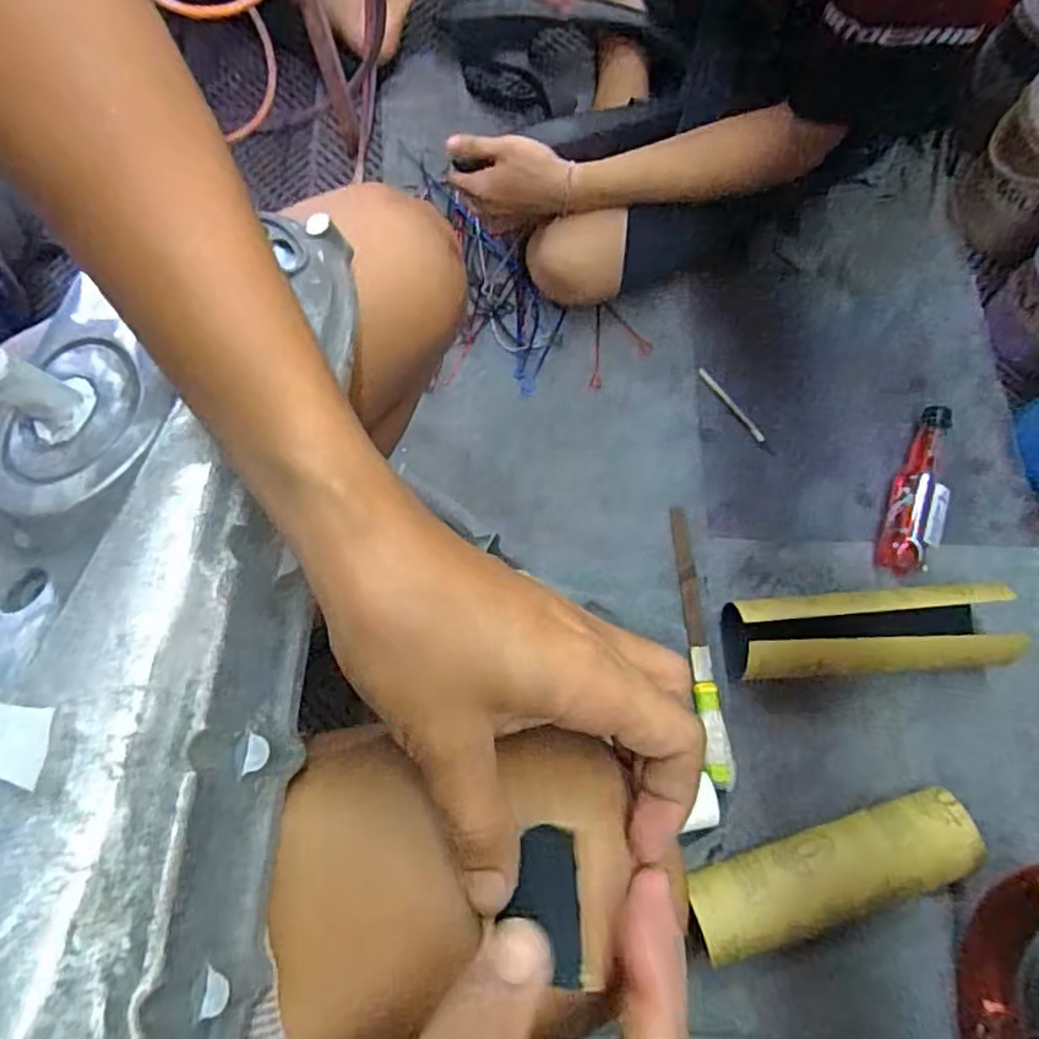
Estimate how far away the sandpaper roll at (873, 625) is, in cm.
71.1
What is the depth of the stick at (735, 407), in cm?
82.1
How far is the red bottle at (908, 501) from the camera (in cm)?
76.6
